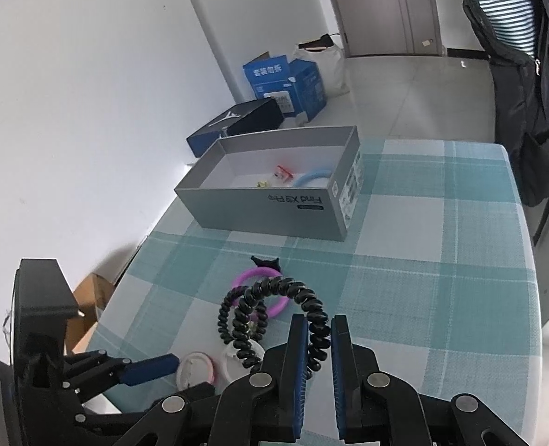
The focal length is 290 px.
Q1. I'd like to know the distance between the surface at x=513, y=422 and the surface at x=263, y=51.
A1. 179 cm

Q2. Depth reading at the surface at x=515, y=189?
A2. 21 cm

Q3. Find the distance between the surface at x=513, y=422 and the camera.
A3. 9 cm

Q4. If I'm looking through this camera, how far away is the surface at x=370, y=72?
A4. 173 cm

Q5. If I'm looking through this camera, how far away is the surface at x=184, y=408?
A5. 6 cm

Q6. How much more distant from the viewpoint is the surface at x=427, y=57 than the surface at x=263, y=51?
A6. 27 cm

